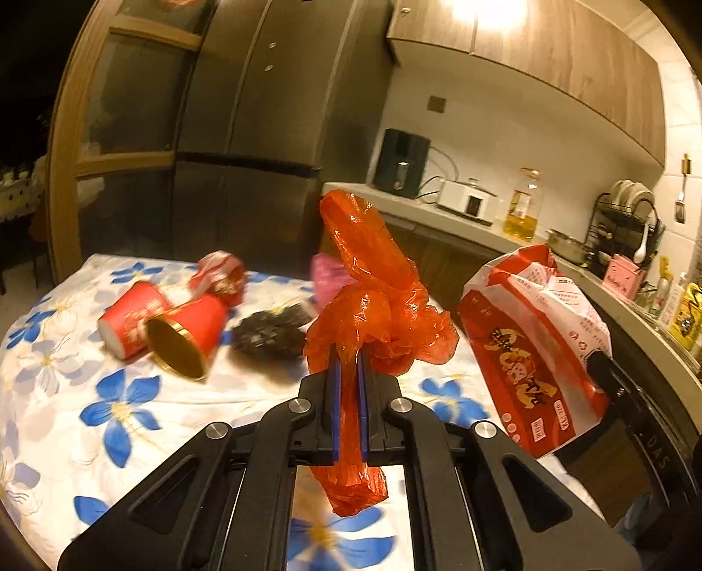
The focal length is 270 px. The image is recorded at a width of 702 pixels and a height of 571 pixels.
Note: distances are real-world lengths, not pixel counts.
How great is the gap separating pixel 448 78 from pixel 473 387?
4.902 feet

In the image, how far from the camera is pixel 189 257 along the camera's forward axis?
41.92 inches

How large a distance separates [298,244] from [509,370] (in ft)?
2.632

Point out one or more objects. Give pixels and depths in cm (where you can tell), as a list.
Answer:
- black bag (266,334): 26.5 cm
- crumpled orange-red plastic bag (373,285): 13.2 cm
- flowered table (88,395)
- pink bag (327,274): 39.6 cm
- red wrapper (222,277): 33.5 cm

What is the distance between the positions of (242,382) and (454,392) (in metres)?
0.259

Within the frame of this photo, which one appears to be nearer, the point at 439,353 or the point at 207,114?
the point at 439,353

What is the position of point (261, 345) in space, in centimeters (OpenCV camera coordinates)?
(-8.7, 5.8, 25.5)

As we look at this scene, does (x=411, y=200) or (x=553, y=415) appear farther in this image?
(x=411, y=200)

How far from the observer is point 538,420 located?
0.489ft

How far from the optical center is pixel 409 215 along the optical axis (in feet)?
2.826

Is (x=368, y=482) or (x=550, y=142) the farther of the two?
(x=550, y=142)

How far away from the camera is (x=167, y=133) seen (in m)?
0.929

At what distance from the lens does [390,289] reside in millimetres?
133

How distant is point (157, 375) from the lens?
8.52 inches

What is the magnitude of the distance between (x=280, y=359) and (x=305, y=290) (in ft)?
0.689

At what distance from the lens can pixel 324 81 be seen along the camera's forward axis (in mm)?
662

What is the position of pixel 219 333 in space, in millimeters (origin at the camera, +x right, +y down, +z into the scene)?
(-143, 50, 272)

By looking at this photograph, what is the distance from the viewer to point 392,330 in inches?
4.91
